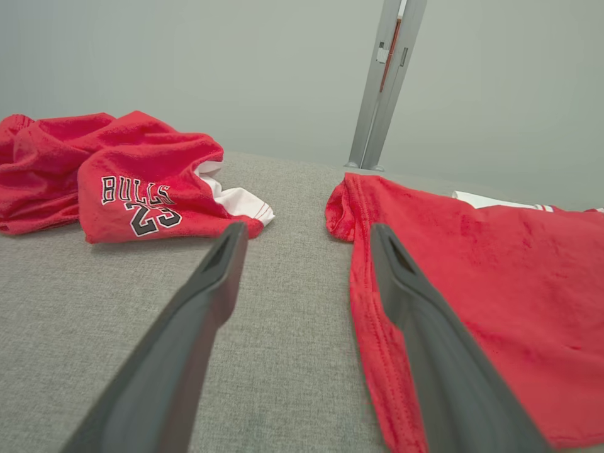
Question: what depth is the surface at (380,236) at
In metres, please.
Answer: I'd estimate 0.098 m.

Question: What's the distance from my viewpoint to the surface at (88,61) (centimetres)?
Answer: Estimated at 62.0 cm.

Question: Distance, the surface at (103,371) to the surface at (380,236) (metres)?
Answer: I get 0.179 m.

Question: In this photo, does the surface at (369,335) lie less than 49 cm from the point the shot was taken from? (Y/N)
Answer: Y

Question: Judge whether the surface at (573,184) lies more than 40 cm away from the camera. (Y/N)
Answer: Y

